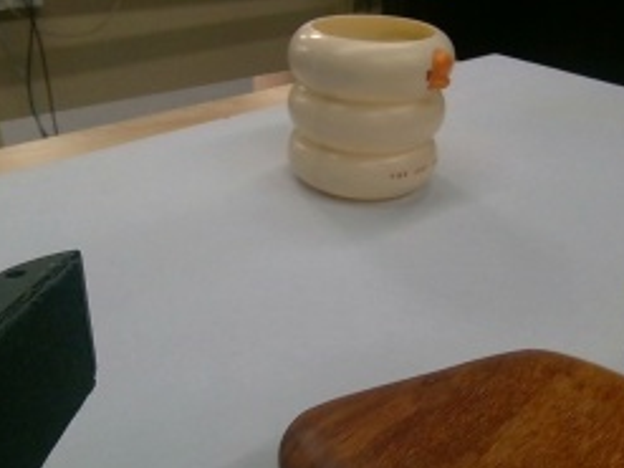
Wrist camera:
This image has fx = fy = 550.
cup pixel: (367, 102)
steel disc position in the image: not in frame
